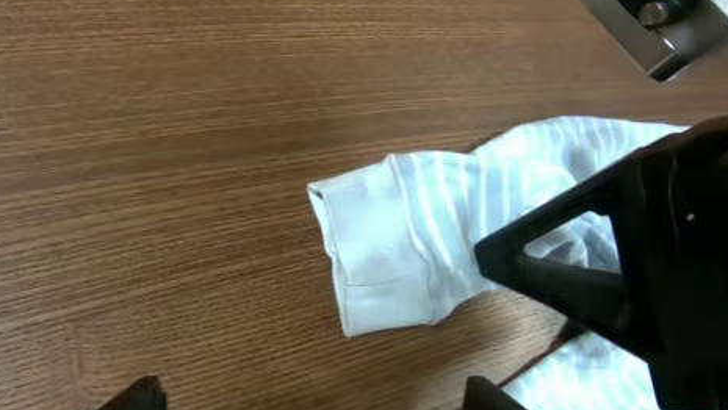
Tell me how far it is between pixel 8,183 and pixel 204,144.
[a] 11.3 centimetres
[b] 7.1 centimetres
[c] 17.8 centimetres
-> [b]
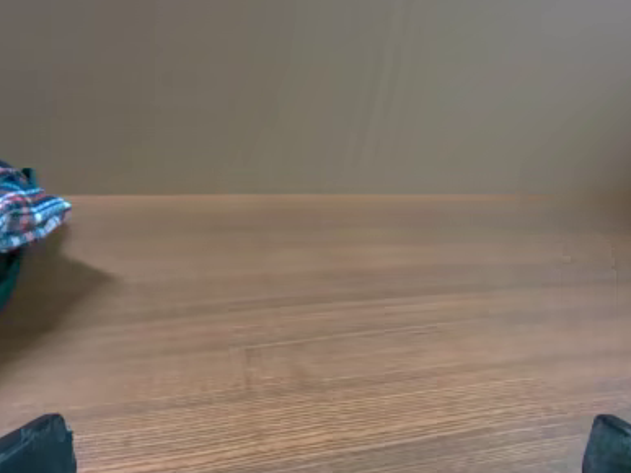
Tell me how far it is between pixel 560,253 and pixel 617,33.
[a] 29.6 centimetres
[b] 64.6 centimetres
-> [a]
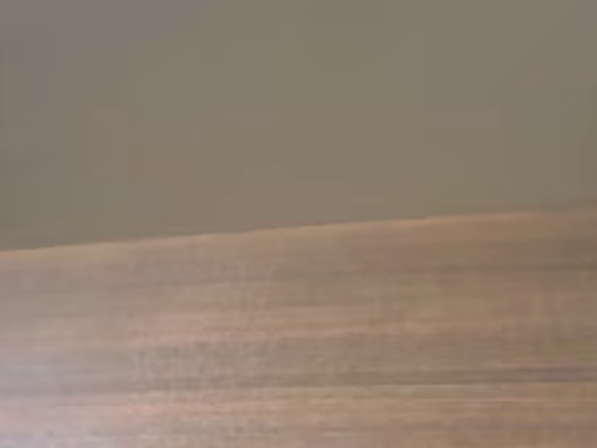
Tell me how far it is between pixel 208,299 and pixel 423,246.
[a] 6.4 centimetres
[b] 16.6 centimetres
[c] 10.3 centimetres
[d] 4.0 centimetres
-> [b]
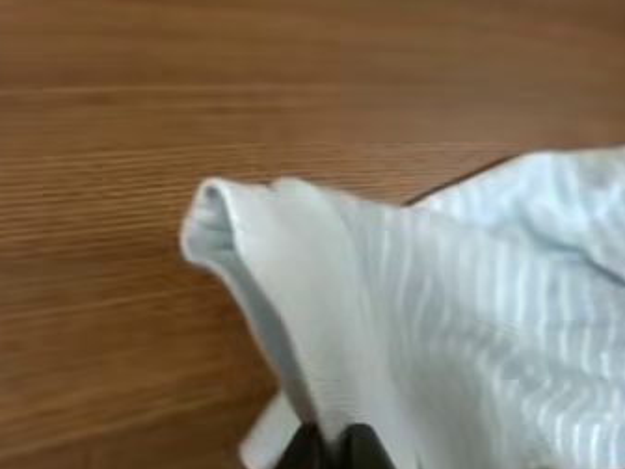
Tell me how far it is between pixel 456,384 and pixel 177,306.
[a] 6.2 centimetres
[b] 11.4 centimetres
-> [b]
